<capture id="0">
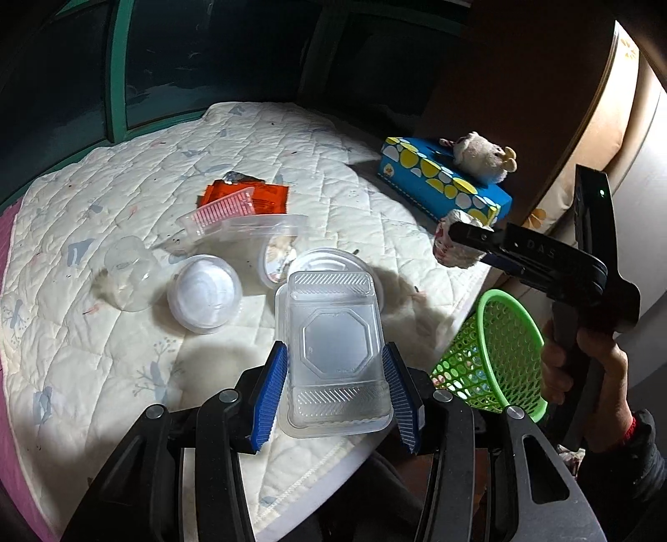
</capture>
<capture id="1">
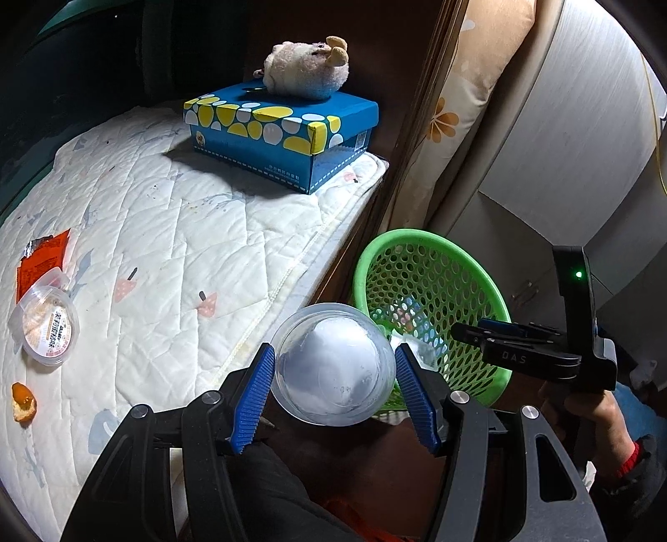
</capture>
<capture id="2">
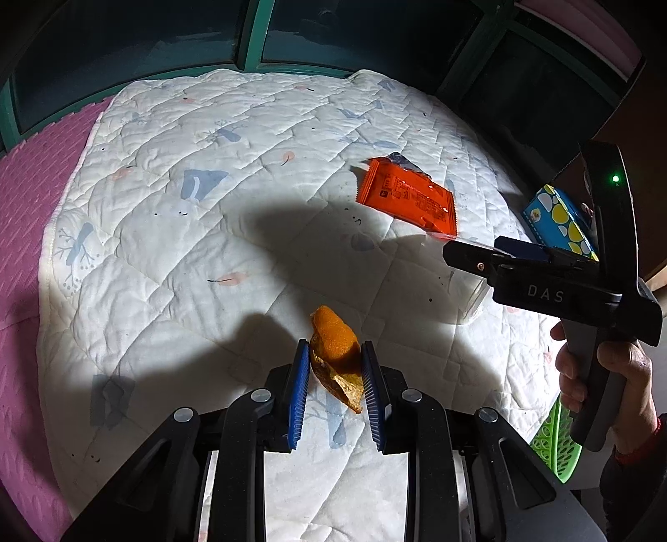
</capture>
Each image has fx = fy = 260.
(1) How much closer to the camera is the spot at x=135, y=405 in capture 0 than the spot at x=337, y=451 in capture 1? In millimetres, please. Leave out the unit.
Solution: 476
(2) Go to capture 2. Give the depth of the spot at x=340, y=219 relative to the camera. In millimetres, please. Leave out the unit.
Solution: 225
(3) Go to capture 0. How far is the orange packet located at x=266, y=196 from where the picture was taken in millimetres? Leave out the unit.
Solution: 313
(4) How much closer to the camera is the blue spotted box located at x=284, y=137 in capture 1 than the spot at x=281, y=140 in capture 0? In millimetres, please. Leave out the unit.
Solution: 252
